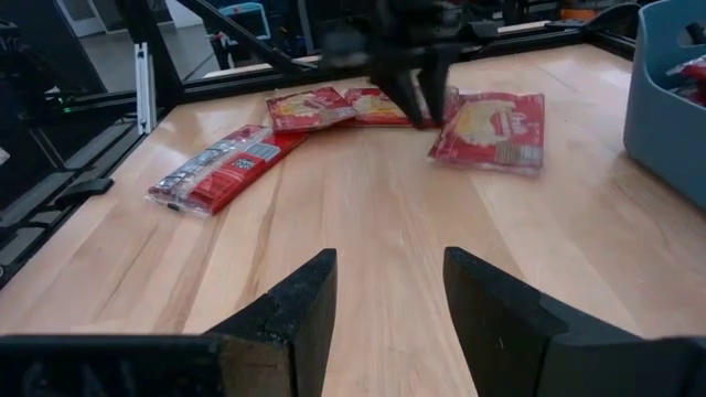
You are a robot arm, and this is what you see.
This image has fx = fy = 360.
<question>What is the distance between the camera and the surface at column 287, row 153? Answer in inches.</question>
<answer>Roughly 16.3in</answer>
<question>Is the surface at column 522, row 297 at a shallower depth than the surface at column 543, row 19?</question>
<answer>Yes</answer>
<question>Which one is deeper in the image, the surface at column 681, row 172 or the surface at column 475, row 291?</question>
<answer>The surface at column 681, row 172</answer>
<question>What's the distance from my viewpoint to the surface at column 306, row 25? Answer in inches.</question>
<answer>Roughly 96.0in</answer>
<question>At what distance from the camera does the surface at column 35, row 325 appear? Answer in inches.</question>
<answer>Roughly 10.2in</answer>
